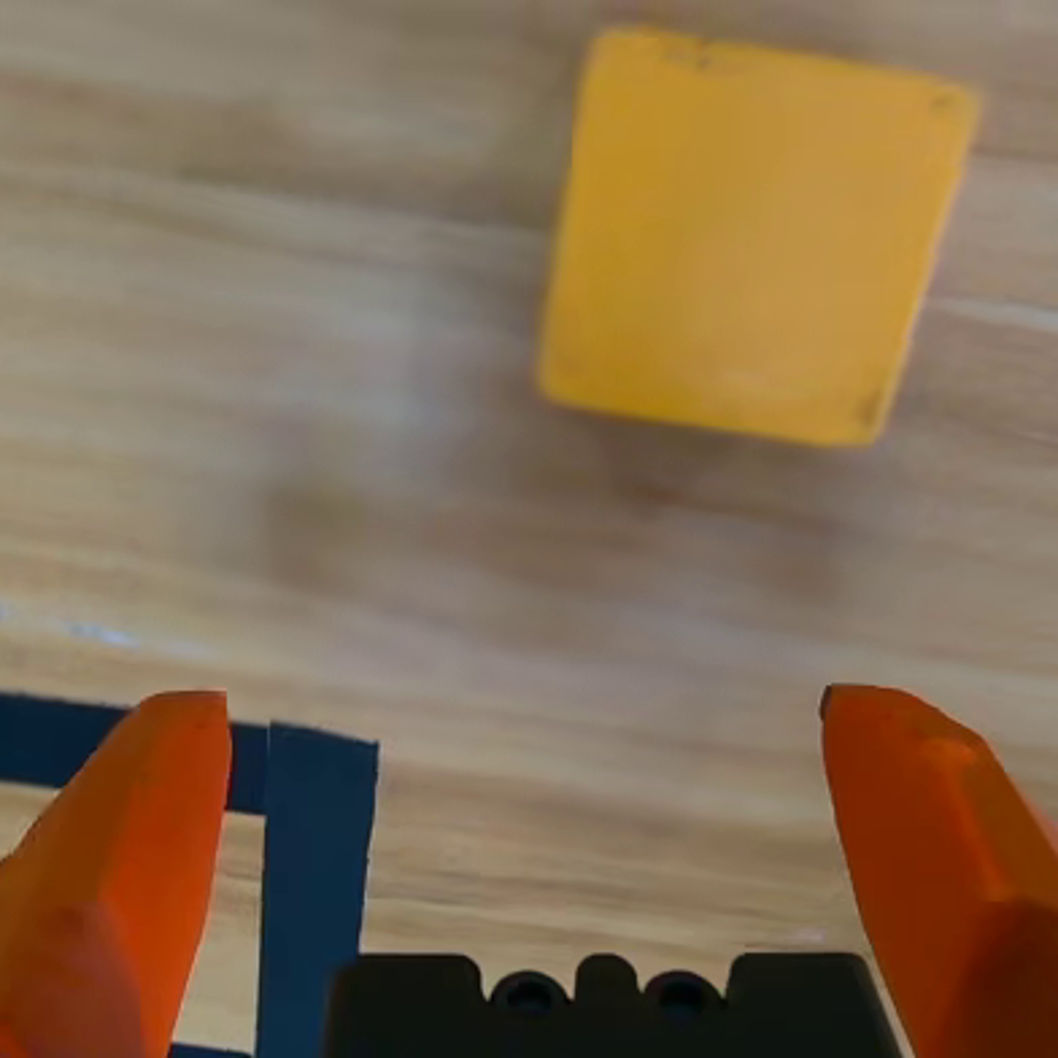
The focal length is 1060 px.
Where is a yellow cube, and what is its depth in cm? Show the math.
Pixel: (757, 236)
Opposite edges: (559, 209), (932, 271)
Size in pixels = √((932 − 559)² + (271 − 209)²) = 378 px
True size ≈ 5.4 cm
Distance from the camera = focal length × true size ÷ size in pixels = 1060 × 5.4 ÷ 378 = 15.1 cm
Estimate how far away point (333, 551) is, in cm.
17.4
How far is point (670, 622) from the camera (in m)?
0.176
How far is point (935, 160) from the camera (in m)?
0.142
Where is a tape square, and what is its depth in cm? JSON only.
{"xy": [319, 889], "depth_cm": 20.5}
